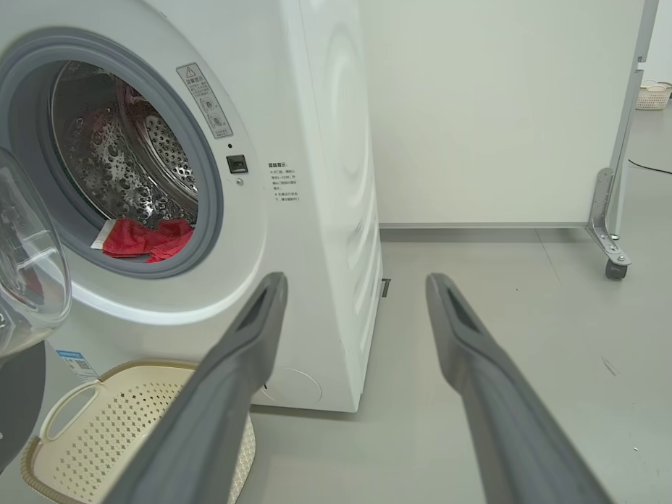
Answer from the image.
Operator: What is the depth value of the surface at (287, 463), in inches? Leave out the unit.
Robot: 21.2
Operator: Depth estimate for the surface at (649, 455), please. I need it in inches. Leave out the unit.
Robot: 18.1
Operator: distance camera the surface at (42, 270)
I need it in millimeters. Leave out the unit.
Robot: 392
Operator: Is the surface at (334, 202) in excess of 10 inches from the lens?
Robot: Yes
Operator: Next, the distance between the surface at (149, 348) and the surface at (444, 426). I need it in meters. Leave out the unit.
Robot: 0.505
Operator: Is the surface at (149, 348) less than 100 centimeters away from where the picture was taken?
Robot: Yes
